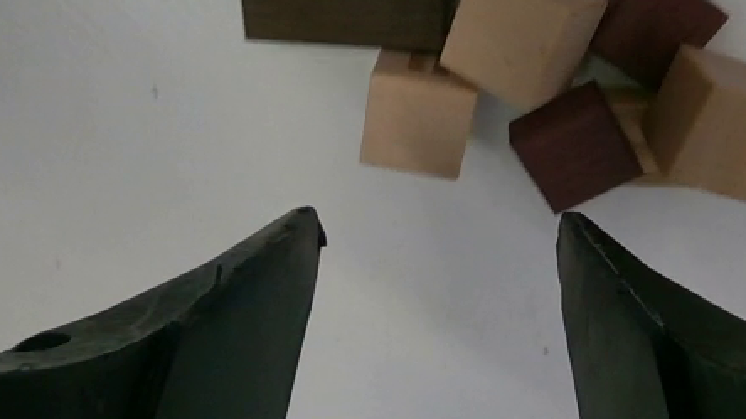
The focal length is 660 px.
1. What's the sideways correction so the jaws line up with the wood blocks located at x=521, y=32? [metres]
Right 0.021 m.
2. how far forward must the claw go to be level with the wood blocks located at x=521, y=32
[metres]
0.049 m.
